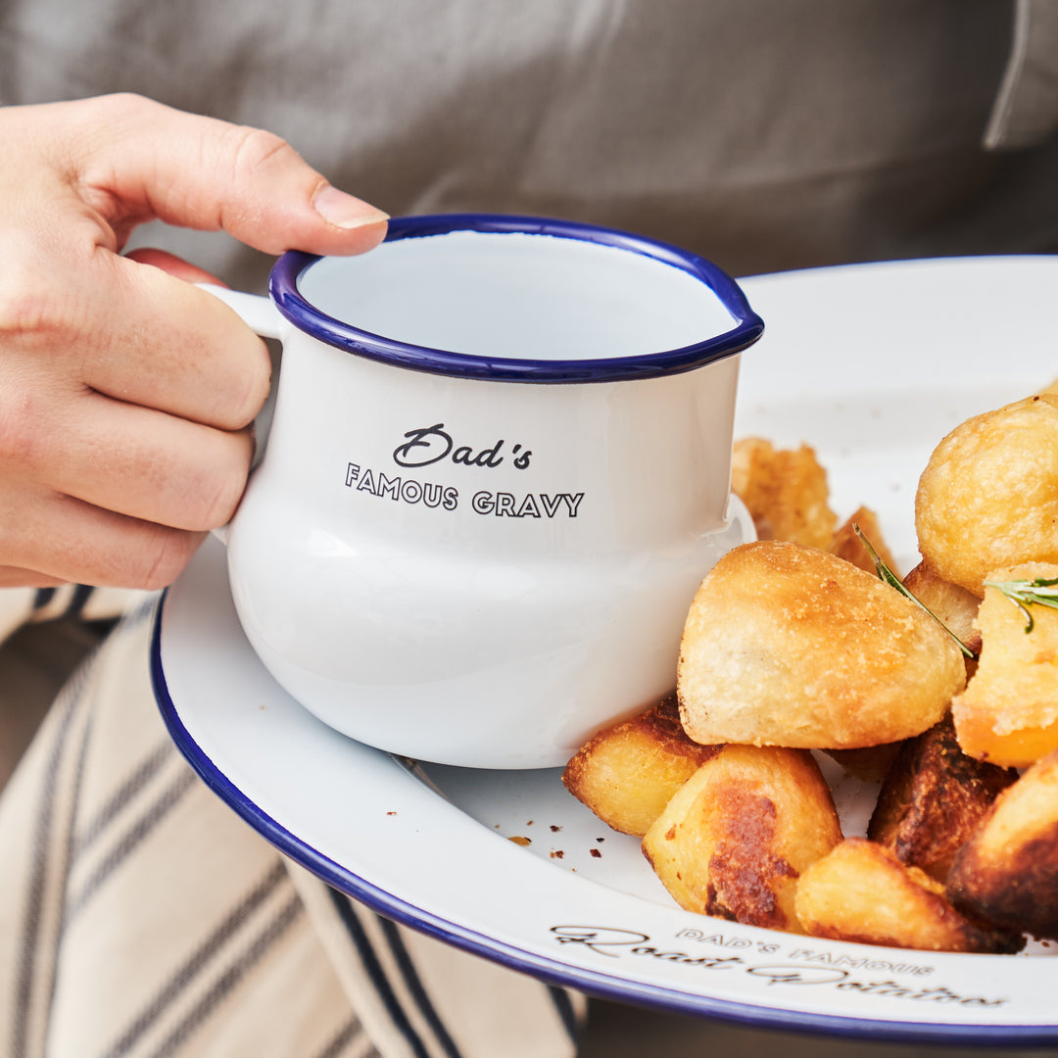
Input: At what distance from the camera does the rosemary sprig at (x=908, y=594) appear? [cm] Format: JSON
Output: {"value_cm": 34.2}
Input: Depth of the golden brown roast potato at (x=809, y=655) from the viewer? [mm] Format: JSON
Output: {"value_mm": 314}
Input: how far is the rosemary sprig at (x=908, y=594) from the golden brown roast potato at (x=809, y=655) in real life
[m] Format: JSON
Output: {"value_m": 0.038}
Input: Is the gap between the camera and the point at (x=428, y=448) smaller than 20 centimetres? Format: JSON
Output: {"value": false}
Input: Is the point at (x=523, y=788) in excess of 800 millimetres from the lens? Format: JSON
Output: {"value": false}
